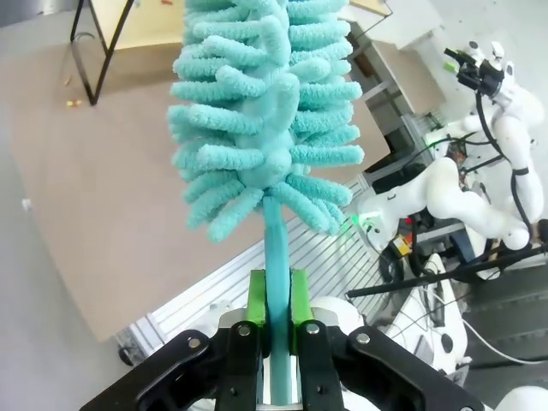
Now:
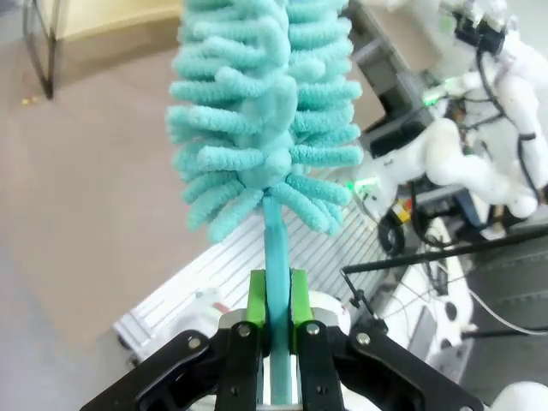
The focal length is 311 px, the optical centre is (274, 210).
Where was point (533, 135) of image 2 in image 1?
[525, 170]
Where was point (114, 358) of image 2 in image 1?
[112, 371]
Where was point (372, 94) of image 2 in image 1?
[378, 132]
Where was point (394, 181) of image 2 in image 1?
[396, 214]
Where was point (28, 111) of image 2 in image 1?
[72, 113]
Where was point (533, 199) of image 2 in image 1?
[526, 232]
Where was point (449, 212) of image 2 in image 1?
[447, 253]
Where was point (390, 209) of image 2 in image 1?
[392, 242]
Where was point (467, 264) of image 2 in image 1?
[462, 306]
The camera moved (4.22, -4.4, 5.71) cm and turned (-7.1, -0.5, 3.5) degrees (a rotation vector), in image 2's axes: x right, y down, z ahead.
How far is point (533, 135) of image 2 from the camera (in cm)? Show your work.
In image 1: (525, 170)
Lens distortion: too large to triangulate
Depth: about 57.8 cm
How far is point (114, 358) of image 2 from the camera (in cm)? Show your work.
In image 1: (112, 371)
Lens distortion: too large to triangulate
Depth: about 112.3 cm
